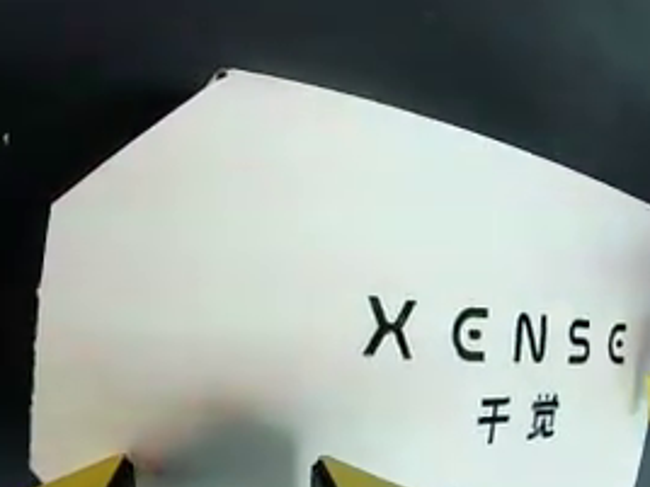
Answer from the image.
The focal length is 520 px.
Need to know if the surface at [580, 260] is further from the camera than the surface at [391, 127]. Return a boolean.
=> true
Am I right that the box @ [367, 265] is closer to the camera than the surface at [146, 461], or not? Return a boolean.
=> false
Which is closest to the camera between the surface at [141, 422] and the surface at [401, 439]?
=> the surface at [141, 422]
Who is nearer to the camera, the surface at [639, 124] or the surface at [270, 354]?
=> the surface at [270, 354]
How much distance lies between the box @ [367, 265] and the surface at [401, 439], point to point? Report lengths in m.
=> around 0.05 m
